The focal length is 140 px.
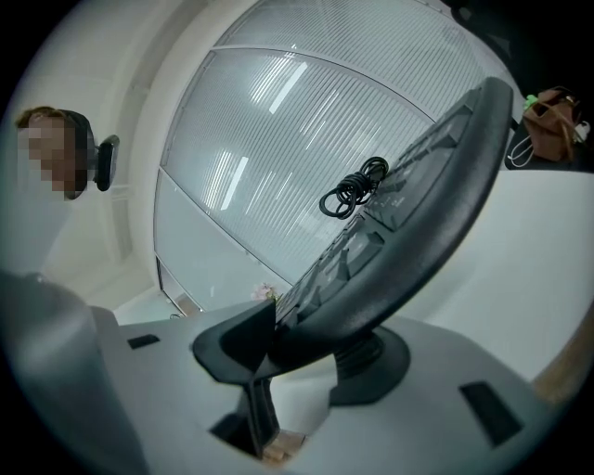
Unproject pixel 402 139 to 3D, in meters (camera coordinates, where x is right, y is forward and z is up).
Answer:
(0.400, 0.419, 0.372)

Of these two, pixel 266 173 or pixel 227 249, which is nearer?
pixel 266 173

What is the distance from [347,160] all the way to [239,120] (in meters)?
0.599

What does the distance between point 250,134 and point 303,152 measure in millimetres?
311

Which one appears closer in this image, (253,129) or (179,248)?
(253,129)

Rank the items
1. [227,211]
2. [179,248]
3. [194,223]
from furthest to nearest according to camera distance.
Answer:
[179,248]
[194,223]
[227,211]

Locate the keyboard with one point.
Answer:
(417, 214)

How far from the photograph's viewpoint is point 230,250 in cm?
82.4

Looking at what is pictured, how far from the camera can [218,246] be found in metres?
0.849

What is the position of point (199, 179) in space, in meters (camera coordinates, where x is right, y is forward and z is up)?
(-0.662, 0.772, 0.358)

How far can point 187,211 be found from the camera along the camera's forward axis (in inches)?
34.15

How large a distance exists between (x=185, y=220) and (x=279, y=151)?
35.35 inches

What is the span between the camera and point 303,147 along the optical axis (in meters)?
0.549

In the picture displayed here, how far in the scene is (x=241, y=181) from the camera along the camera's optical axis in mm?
681

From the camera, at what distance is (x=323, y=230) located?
623 mm

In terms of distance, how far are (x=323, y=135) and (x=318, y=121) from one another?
0.068m

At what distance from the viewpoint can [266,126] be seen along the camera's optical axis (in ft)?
1.856

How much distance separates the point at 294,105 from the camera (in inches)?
19.73
